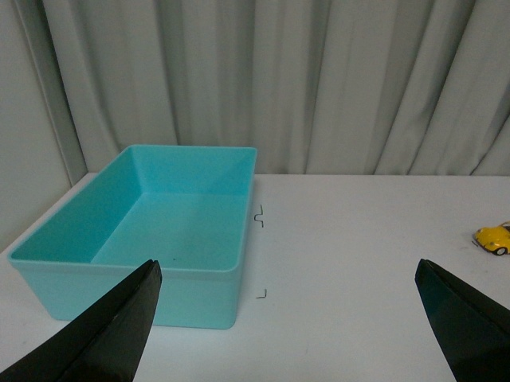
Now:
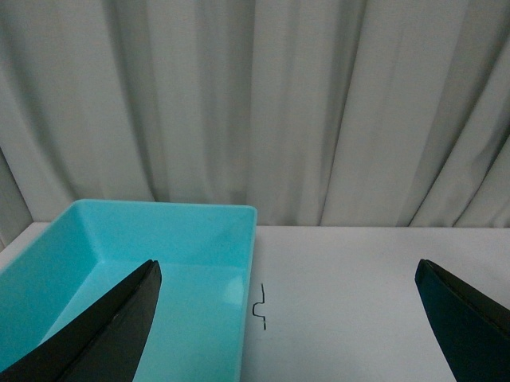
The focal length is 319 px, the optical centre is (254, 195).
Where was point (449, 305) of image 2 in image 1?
on the gripper
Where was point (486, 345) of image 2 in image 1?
on the gripper
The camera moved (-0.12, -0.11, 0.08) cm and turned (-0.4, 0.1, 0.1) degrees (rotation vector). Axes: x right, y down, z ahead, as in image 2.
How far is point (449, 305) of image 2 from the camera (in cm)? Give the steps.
Same point in image 1: it moves with the camera, so can't triangulate
Estimated depth ≈ 8.6 cm
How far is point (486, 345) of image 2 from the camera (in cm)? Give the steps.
Same point in image 1: it moves with the camera, so can't triangulate
Estimated depth ≈ 7.4 cm
